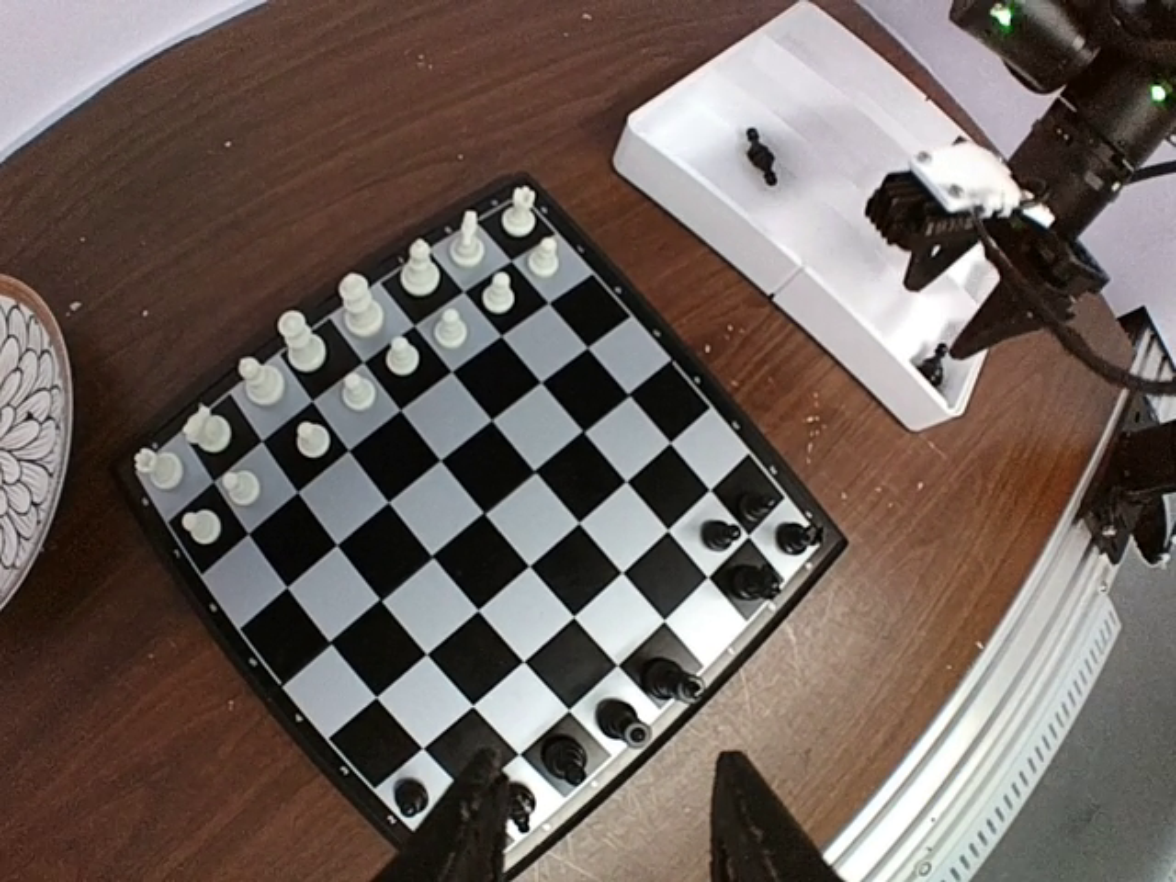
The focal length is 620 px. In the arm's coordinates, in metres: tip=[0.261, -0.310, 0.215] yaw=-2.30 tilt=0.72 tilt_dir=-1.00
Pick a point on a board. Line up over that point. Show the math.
Board: at (434, 592)
Where the gripper would land: (513, 679)
Offset right in the image ≈ -0.038 m
Offset up in the image ≈ 0.038 m
Image right, in the arm's axes = (cos(yaw), sin(yaw)) = (cos(-2.30), sin(-2.30)) = (-0.666, -0.746)
Image up, in the arm's axes = (-sin(yaw), cos(yaw)) = (0.746, -0.666)
Move = offset right · image right + offset up · image up = -0.038 · (-0.666, -0.746) + 0.038 · (0.746, -0.666) = (0.054, 0.003) m
Goal = tip + move = (0.261, -0.310) + (0.054, 0.003) = (0.315, -0.307) m
Distance to move = √(0.054² + 0.003²) = 0.054 m
Lined up before the move (within 0.02 m)? 0.054 ≥ 0.02, so no
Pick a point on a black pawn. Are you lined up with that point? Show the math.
Black pawn: at (565, 757)
Where the gripper would land: (513, 679)
Offset right in the image ≈ 0.022 m
Offset up in the image ≈ -0.035 m
Image right, in the arm's axes = (cos(yaw), sin(yaw)) = (cos(-2.30), sin(-2.30)) = (-0.666, -0.746)
Image up, in the arm's axes = (-sin(yaw), cos(yaw)) = (0.746, -0.666)
Move = offset right · image right + offset up · image up = 0.022 · (-0.666, -0.746) + (-0.035) · (0.746, -0.666) = (-0.041, 0.007) m
Goal = tip + move = (0.261, -0.310) + (-0.041, 0.007) = (0.220, -0.303) m
Distance to move = √((-0.041)² + 0.007²) = 0.042 m
Lined up (within 0.02 m)? 0.042 ≥ 0.02, so no
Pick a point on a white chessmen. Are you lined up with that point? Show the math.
White chessmen: at (304, 344)
Where the gripper would land: (513, 679)
Offset right in the image ≈ -0.107 m
Offset up in the image ≈ 0.143 m
Image right, in the arm's axes = (cos(yaw), sin(yaw)) = (cos(-2.30), sin(-2.30)) = (-0.666, -0.746)
Image up, in the arm's axes = (-sin(yaw), cos(yaw)) = (0.746, -0.666)
Move = offset right · image right + offset up · image up = -0.107 · (-0.666, -0.746) + 0.143 · (0.746, -0.666) = (0.178, -0.015) m
Goal = tip + move = (0.261, -0.310) + (0.178, -0.015) = (0.439, -0.325) m
Distance to move = √(0.178² + (-0.015)²) = 0.179 m
Lined up (within 0.02 m)? 0.179 ≥ 0.02, so no
